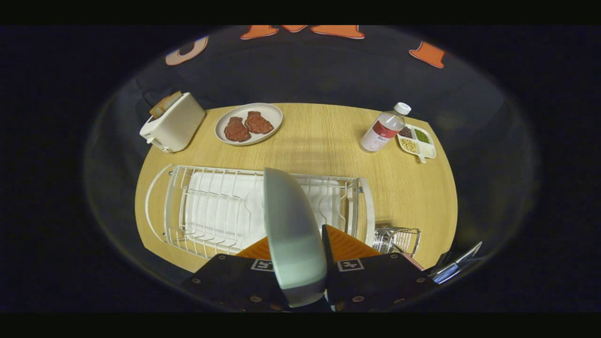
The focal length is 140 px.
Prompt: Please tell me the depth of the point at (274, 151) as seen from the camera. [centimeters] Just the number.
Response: 31.4

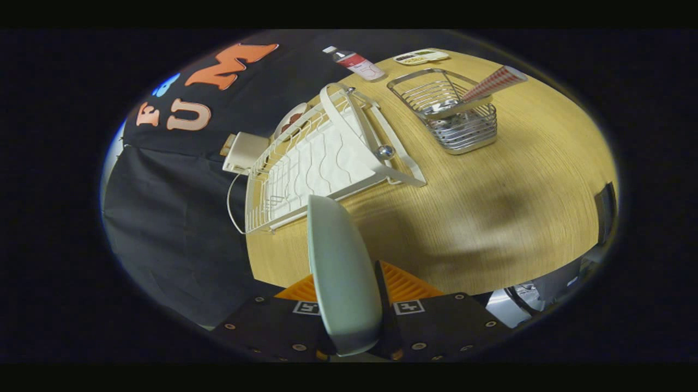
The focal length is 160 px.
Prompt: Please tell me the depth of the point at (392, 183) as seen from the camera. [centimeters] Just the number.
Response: 22.4

